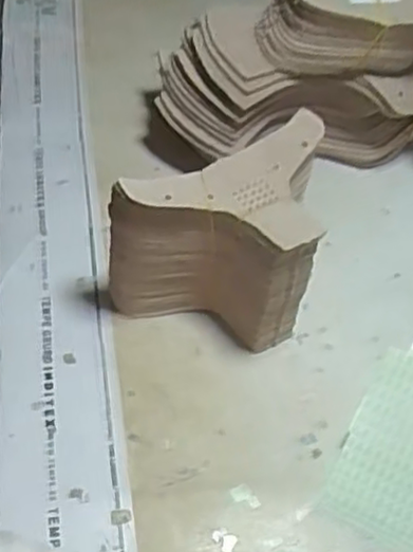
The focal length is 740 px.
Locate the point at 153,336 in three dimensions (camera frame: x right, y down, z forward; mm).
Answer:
(-30, 35, 423)

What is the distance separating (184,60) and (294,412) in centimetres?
24.6

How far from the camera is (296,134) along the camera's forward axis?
41.7cm

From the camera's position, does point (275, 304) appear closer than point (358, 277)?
Yes

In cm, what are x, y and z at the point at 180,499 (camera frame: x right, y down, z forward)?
(-1.3, 10.9, 34.9)

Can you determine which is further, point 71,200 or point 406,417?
point 71,200

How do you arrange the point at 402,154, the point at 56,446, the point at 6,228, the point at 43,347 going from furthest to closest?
the point at 402,154, the point at 6,228, the point at 43,347, the point at 56,446

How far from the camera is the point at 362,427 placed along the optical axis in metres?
0.37

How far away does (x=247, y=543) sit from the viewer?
0.34 meters

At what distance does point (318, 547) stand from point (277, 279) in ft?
0.44

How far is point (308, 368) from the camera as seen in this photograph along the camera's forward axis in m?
0.42

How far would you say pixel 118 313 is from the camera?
0.43 metres

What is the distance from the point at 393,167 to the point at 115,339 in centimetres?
25.5

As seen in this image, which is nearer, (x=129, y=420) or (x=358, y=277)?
(x=129, y=420)

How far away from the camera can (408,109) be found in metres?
0.51

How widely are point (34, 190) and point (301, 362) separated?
0.697 feet

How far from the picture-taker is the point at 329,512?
0.35 meters

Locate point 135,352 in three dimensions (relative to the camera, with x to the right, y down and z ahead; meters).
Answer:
(-0.040, 0.043, 0.413)

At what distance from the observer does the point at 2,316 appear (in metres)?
0.42

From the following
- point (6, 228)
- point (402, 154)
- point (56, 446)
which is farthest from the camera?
point (402, 154)

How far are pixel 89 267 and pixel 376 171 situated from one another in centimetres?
22.4

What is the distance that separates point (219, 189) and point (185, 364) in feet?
0.32

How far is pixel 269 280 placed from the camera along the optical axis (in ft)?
1.25
